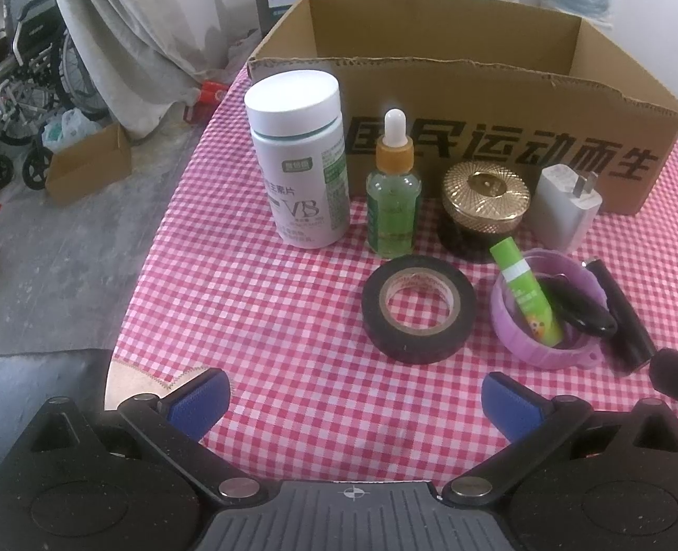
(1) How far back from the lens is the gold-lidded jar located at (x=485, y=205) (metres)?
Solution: approximately 0.213 m
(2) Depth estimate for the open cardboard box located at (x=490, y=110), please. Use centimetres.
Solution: approximately 21.0 cm
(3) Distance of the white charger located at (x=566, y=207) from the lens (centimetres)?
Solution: approximately 21.2 cm
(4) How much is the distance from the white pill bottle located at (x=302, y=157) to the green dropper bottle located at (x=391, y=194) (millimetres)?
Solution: approximately 51 mm
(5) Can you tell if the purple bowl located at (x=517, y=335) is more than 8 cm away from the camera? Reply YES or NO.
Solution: YES
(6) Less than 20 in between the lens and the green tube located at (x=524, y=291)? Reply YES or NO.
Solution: YES
